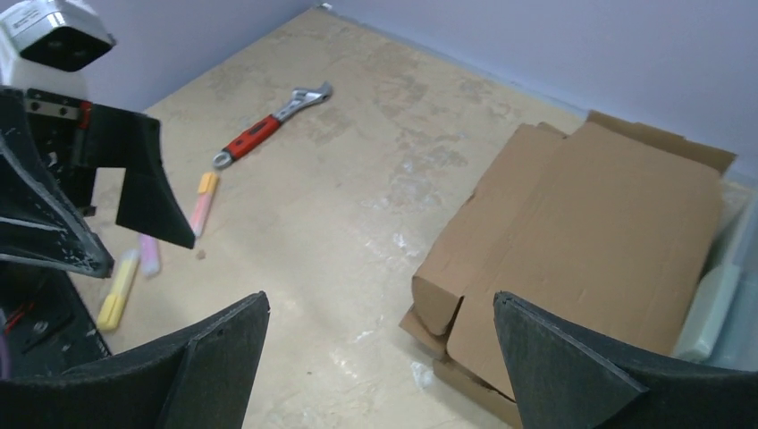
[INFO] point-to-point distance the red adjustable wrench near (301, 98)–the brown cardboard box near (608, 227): 54.2 cm
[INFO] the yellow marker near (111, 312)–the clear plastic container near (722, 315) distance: 65.2 cm
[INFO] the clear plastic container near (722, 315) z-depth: 28.4 cm
